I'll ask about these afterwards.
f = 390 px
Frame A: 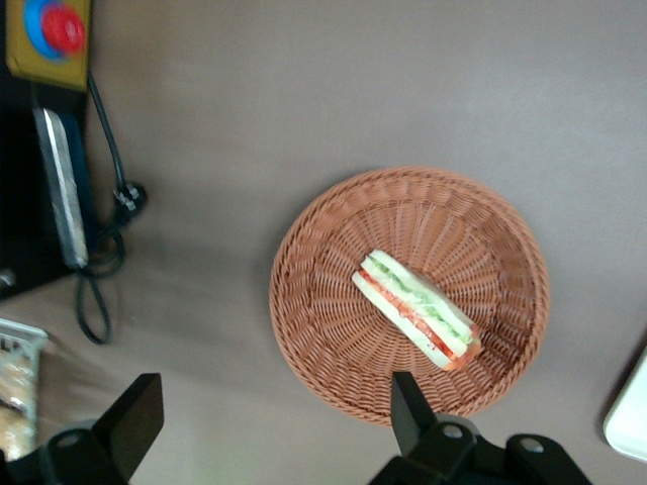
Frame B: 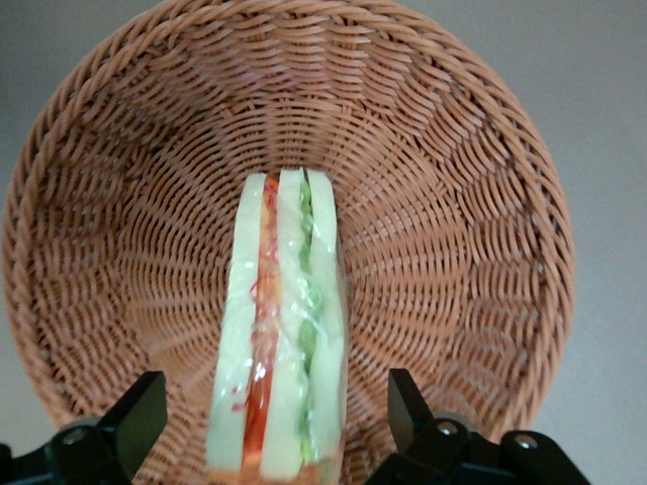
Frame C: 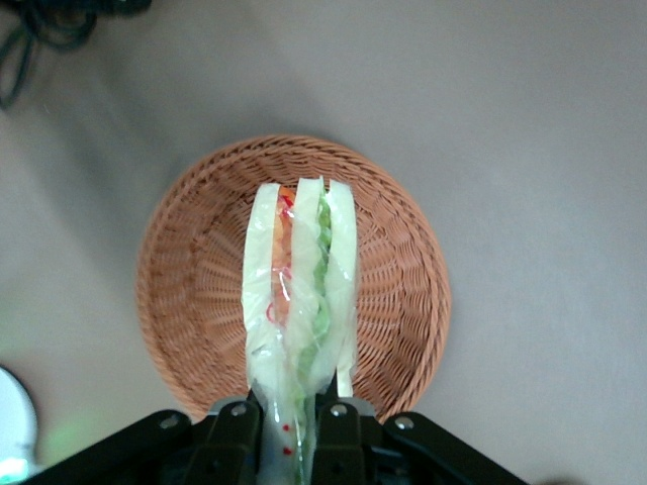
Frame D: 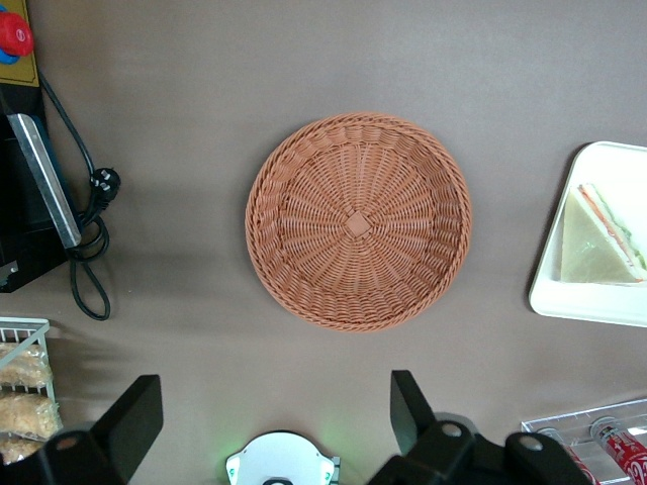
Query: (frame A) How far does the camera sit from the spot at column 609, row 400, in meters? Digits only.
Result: 0.471
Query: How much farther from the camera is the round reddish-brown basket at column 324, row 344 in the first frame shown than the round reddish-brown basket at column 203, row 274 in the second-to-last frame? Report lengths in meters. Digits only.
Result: 0.074
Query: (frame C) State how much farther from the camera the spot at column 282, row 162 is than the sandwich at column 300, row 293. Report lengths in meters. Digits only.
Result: 0.220
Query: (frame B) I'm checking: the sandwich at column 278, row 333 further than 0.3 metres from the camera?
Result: No
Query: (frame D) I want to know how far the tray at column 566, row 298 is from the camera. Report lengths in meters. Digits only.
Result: 0.606
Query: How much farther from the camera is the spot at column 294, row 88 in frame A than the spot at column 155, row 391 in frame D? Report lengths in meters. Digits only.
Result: 0.289
